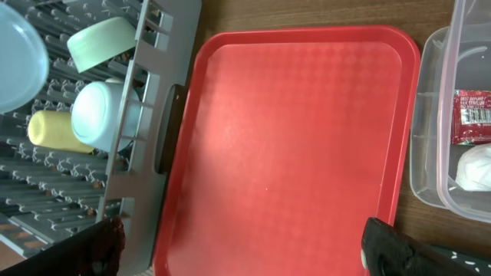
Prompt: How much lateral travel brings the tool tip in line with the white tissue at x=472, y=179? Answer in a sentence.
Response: Compared with the fingertips, the white tissue at x=472, y=179 sits off to the side by 201 millimeters right.

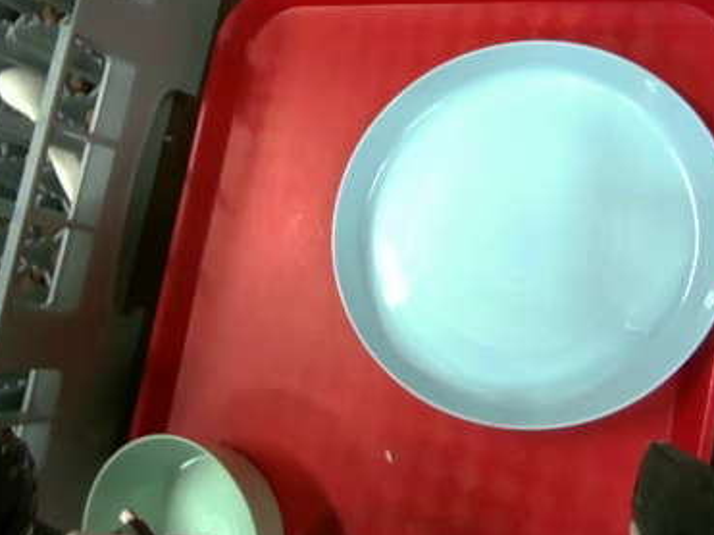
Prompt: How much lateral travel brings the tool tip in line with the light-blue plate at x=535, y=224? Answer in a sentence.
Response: Compared with the fingertips, the light-blue plate at x=535, y=224 sits off to the side by 97 millimeters right.

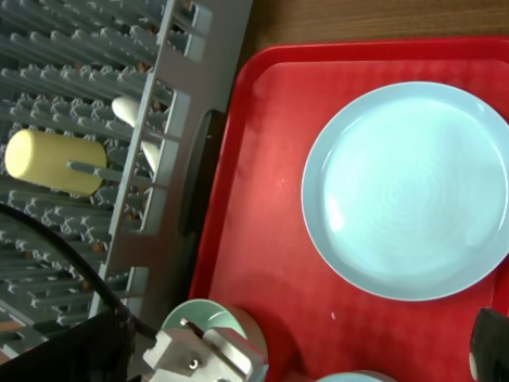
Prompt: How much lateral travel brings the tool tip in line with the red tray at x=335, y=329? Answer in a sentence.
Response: Compared with the fingertips, the red tray at x=335, y=329 sits off to the side by 29 millimeters right.

